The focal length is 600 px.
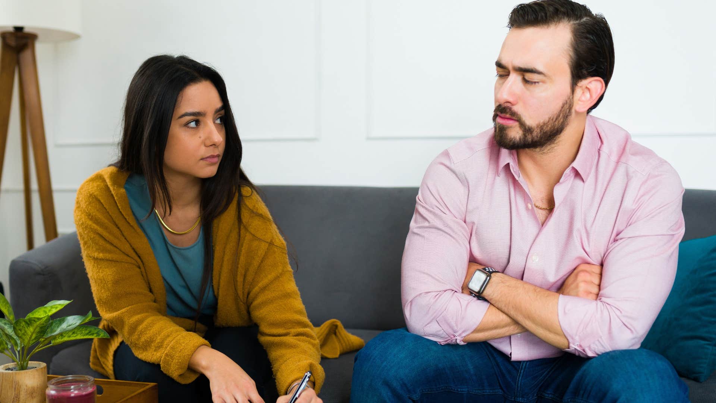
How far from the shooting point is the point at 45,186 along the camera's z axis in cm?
257

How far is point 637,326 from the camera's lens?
1.25 metres

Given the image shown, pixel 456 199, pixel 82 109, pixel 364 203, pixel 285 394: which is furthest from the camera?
pixel 82 109

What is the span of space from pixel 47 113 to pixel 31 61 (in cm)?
31

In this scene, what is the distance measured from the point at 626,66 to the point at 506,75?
883 mm

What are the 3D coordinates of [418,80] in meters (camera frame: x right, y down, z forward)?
(0.24, -0.47, 2.31)

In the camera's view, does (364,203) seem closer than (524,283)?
No

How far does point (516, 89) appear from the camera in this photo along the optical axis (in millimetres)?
1470

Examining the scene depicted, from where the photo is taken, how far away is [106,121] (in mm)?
2715

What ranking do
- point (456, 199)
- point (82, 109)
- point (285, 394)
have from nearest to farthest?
point (285, 394)
point (456, 199)
point (82, 109)

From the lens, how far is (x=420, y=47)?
2.30 meters

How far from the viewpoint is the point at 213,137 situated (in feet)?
4.84

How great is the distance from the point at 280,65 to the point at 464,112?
774 millimetres

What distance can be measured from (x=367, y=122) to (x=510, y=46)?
0.96 metres

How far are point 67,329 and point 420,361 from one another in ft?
2.33

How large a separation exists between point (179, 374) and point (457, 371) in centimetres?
61

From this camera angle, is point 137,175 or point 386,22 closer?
point 137,175

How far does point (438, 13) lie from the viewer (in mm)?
2275

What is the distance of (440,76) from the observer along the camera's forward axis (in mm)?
2295

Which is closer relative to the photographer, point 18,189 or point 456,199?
point 456,199

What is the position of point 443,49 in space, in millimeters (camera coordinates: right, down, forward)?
(325, -580, 2281)

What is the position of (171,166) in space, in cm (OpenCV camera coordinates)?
(-47, -9, 152)

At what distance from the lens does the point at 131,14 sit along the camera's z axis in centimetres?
263
